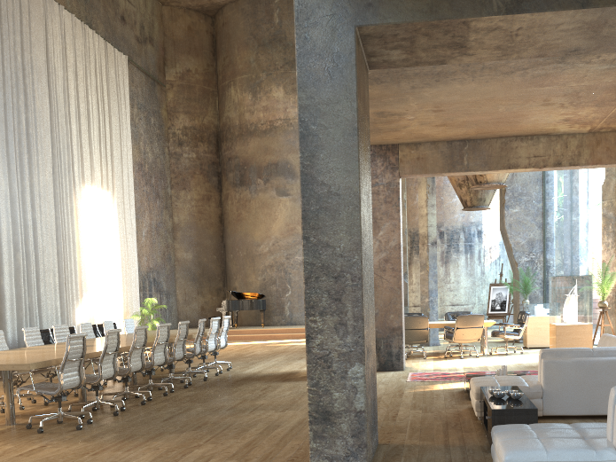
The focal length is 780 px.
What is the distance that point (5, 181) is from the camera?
17125 millimetres

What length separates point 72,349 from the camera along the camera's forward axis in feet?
27.2

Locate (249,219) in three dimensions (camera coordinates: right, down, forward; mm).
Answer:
(-2053, -374, 27938)

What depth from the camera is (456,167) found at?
13.4m

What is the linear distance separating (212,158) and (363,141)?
77.5 feet

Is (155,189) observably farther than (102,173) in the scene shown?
Yes

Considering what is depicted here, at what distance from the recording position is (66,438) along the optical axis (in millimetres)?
7631

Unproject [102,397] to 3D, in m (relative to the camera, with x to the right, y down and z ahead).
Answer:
(-2.72, 2.19, 10.16)

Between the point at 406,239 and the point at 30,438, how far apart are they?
45.4ft

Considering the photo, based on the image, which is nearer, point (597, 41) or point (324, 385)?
point (324, 385)

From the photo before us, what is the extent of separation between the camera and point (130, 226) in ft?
78.4

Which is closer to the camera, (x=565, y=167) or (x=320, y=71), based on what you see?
(x=320, y=71)

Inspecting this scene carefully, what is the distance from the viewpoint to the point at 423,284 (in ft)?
63.7

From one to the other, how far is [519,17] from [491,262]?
2164 centimetres

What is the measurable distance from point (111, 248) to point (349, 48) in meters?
17.6

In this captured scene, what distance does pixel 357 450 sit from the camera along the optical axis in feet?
18.7

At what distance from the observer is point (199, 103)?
96.2 feet

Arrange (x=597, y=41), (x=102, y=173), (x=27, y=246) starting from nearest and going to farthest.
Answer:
1. (x=597, y=41)
2. (x=27, y=246)
3. (x=102, y=173)

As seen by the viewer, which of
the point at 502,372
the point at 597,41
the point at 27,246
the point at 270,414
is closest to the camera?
the point at 597,41

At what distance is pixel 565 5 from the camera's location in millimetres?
5713

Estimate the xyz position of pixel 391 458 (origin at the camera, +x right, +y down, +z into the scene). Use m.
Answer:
(0.68, 1.83, 6.14)

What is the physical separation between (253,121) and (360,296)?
22.7 m

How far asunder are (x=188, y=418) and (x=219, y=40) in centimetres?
2272
